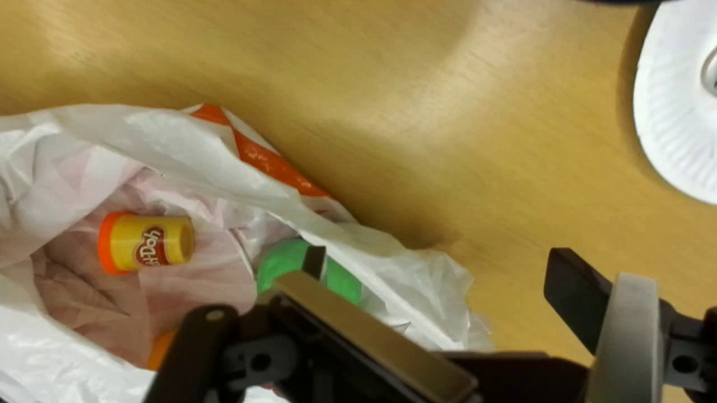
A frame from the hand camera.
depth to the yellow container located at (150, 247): 12.4 in.
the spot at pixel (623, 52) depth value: 9.8 in.
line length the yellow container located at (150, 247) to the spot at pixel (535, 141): 11.6 in.
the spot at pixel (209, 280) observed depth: 15.2 in.
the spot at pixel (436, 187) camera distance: 12.4 in.
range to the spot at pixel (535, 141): 11.3 in.
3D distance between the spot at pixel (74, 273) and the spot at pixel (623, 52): 18.5 in.
